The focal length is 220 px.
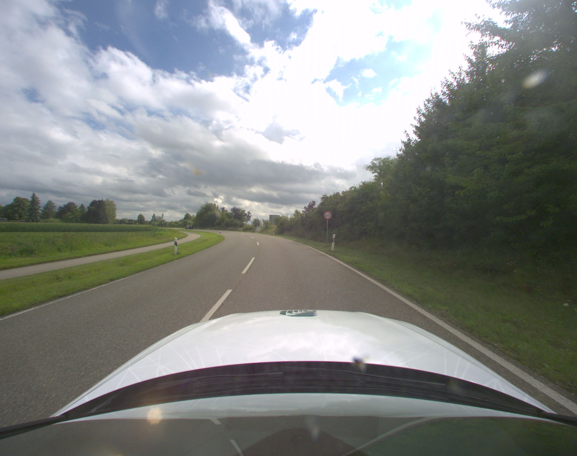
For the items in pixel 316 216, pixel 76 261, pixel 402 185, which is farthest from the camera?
pixel 316 216

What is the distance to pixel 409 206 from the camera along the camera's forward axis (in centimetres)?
945

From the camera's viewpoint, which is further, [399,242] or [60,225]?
[60,225]

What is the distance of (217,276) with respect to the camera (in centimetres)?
714

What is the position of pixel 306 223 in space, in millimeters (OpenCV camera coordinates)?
(2664, -656, 32252)

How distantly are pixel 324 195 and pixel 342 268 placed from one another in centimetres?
1793

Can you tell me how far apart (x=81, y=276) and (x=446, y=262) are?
42.6 ft

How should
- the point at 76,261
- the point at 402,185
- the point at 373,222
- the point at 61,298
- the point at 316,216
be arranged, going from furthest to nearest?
the point at 316,216 > the point at 373,222 > the point at 76,261 > the point at 402,185 > the point at 61,298

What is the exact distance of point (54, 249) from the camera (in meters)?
14.0

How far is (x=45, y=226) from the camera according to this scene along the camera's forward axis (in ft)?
208

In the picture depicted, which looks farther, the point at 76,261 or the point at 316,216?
the point at 316,216

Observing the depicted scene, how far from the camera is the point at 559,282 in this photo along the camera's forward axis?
5.22 meters

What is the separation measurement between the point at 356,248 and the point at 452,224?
7.15 meters

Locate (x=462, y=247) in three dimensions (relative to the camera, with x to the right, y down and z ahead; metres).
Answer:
(7.09, 0.78, 8.92)

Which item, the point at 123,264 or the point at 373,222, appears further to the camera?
the point at 373,222

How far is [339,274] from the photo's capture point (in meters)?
6.86

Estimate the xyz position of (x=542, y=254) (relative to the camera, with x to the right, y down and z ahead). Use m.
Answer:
(7.62, 0.79, 6.50)

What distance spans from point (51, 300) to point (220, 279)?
12.0ft

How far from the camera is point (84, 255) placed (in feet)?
45.9

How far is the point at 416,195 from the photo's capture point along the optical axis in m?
9.54

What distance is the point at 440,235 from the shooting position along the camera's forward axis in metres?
9.70

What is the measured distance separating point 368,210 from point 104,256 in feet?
56.5

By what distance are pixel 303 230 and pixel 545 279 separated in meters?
28.1
